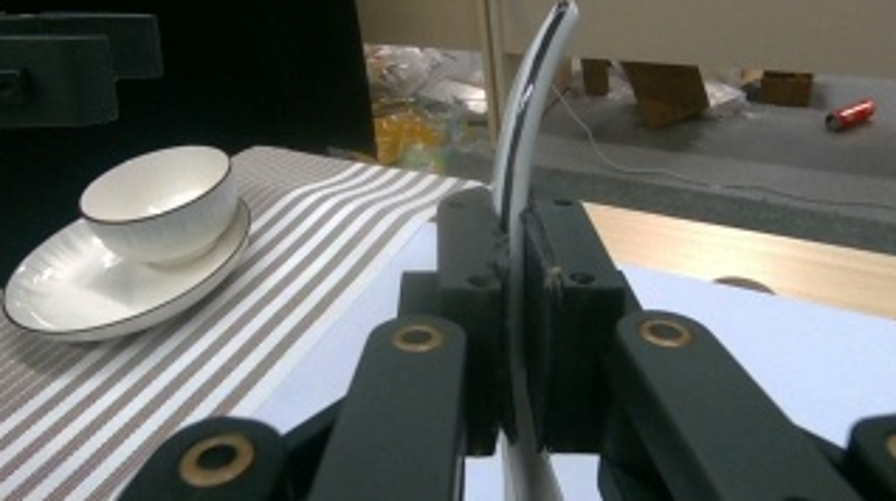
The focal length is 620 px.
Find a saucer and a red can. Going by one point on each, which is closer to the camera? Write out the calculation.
Saucer: at (85, 296), depth ≈ 47.1 cm
Red can: at (857, 113), depth ≈ 183.9 cm
Depths: 47.1 < 183.9
Answer: saucer
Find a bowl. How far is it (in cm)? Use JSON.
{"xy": [164, 223], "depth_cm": 43.5}
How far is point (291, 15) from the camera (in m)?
1.37
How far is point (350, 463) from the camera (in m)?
0.05
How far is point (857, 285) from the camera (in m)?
0.41
